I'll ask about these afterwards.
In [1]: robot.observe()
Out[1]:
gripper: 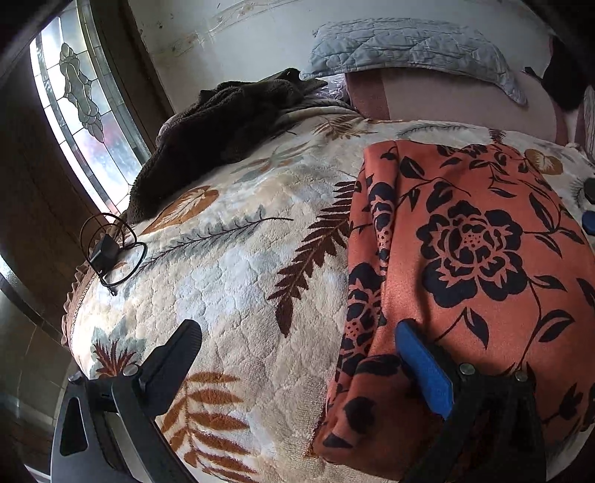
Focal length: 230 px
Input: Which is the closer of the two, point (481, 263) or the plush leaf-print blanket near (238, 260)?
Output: point (481, 263)
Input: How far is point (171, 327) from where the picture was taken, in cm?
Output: about 18.6 cm
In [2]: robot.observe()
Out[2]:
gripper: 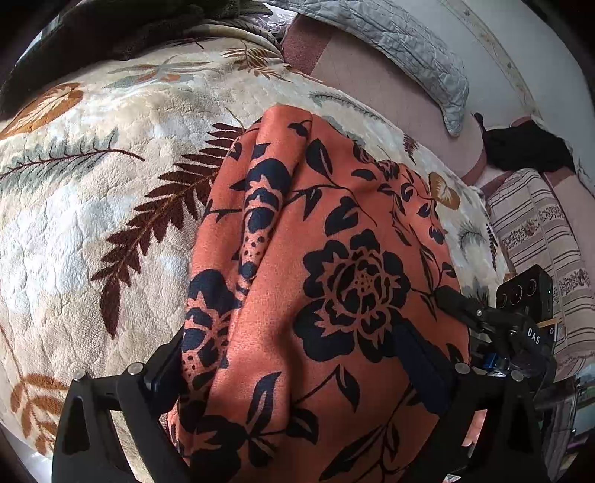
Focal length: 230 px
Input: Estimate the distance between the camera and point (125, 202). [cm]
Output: about 12.0 cm
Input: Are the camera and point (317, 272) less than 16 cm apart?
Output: yes
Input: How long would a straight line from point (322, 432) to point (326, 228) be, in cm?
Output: about 9.5 cm
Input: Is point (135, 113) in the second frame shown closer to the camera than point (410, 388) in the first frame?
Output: no
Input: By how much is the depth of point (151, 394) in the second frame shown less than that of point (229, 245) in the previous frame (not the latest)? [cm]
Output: 19.1 cm
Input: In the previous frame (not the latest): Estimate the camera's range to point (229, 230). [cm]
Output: about 26.8 cm
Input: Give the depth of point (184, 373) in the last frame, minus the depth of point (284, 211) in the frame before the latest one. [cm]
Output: -17.6 cm
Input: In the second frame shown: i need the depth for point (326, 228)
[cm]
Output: about 10.5 cm
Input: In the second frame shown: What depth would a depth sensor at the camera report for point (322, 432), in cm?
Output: about 7.8 cm
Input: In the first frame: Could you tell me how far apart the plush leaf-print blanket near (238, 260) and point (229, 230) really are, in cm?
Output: about 6.2 cm
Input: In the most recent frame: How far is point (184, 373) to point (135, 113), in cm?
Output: about 21.0 cm
